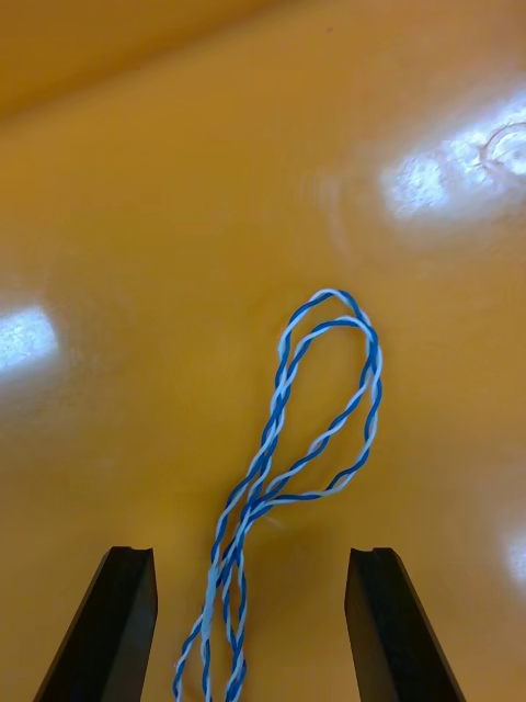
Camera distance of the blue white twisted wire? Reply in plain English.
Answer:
The depth of the blue white twisted wire is 12.0 cm.
